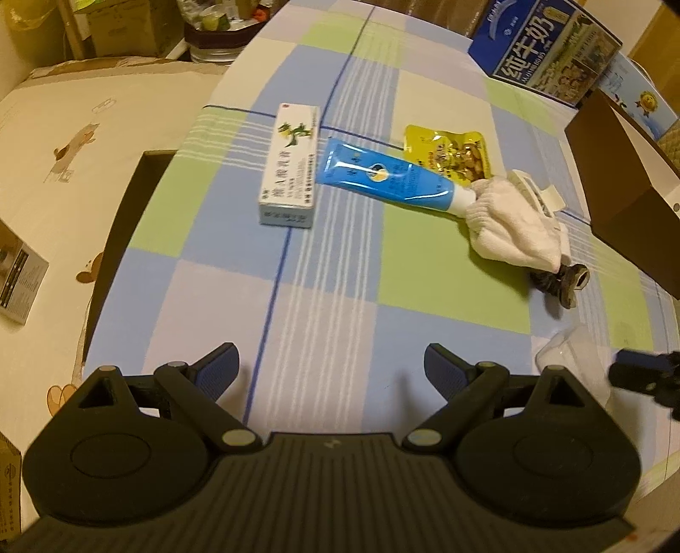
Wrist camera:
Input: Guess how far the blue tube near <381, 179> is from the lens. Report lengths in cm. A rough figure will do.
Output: 26 centimeters.
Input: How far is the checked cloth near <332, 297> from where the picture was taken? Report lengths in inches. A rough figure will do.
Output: 9 inches.
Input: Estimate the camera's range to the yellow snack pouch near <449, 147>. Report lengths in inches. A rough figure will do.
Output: 12 inches.
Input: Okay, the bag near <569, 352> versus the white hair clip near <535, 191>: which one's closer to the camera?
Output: The bag.
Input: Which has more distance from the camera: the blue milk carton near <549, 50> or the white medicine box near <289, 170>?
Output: The blue milk carton.
